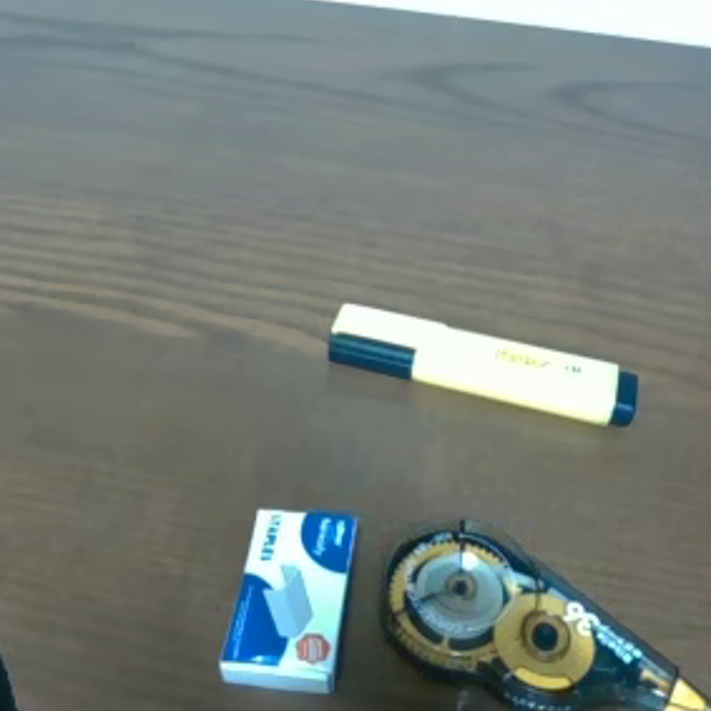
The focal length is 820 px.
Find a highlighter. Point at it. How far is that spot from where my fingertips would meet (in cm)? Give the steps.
Where the fingertips would meet: pixel (373, 700), depth ~ 9.5 cm
Highlighter: pixel (395, 345), depth ~ 30.8 cm
Ahead = object depth - fingertip depth = 30.8 - 9.5 = 21.3 cm
Right of the fingertips ~ 0.6 cm
Down from the fingertips ~ -5.9 cm
Total distance = sqrt(ahead**2 + right**2 + down**2) = sqrt(21.3**2 + 0.6**2 + (-5.9)**2) = 22.1 cm
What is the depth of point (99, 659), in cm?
23.0
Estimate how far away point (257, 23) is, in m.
0.53
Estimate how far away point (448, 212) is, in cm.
39.3
